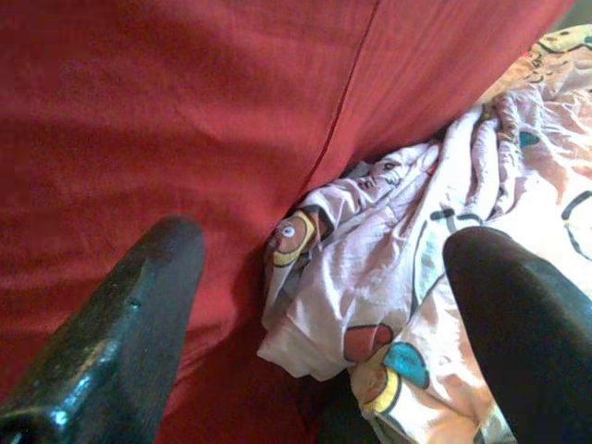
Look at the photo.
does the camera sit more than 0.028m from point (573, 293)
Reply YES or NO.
YES
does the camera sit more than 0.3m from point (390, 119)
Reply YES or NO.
YES
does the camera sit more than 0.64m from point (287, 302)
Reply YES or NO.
NO
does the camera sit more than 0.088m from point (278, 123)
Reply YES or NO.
YES
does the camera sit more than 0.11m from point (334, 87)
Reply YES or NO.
YES
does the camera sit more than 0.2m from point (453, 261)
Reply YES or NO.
NO
